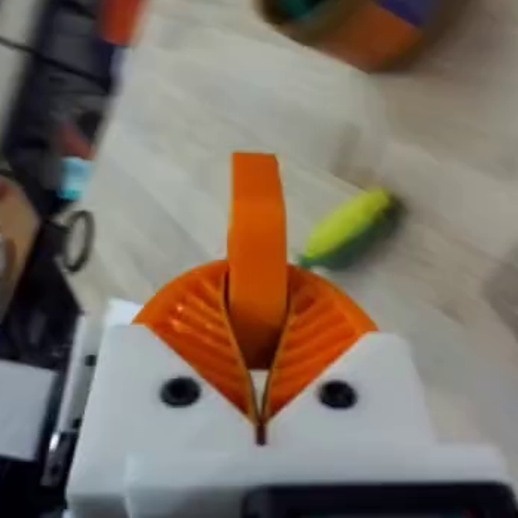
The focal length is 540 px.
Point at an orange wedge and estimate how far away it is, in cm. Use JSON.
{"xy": [257, 226], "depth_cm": 15.3}
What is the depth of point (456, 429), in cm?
34.1
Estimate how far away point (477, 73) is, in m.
0.385
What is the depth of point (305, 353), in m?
0.136
